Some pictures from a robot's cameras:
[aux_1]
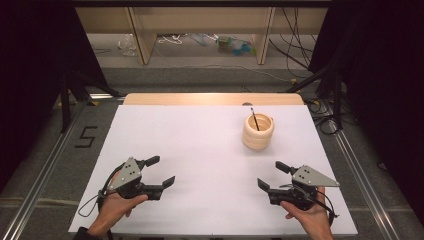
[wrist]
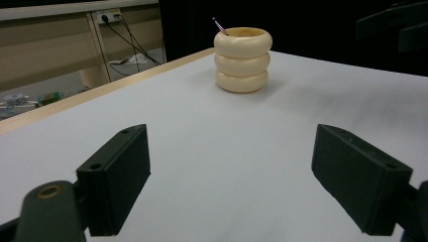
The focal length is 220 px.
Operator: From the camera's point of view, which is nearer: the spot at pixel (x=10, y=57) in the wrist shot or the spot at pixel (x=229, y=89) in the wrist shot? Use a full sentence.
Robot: Between the spot at pixel (x=10, y=57) in the wrist shot and the spot at pixel (x=229, y=89) in the wrist shot, the one that comes first in depth is the spot at pixel (x=229, y=89) in the wrist shot.
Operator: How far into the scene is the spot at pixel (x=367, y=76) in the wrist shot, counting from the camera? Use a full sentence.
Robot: The camera sees the spot at pixel (x=367, y=76) in the wrist shot at a depth of 47.0 cm.
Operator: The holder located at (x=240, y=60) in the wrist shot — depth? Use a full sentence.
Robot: The holder located at (x=240, y=60) in the wrist shot is at a depth of 37.1 cm.
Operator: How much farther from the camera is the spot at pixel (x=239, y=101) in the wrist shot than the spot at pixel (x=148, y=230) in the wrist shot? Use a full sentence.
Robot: Behind the spot at pixel (x=148, y=230) in the wrist shot, at a greater camera distance, sits the spot at pixel (x=239, y=101) in the wrist shot, by 19.6 cm.
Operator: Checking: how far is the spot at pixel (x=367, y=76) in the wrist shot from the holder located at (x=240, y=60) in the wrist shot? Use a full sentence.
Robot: The direct distance between the spot at pixel (x=367, y=76) in the wrist shot and the holder located at (x=240, y=60) in the wrist shot works out to 30.4 cm.
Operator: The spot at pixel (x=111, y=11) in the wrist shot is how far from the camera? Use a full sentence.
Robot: The camera sees the spot at pixel (x=111, y=11) in the wrist shot at a depth of 145.2 cm.
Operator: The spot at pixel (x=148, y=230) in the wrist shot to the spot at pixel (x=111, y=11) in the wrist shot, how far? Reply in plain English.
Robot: Straight-line distance, the spot at pixel (x=148, y=230) in the wrist shot to the spot at pixel (x=111, y=11) in the wrist shot: 163.5 cm.
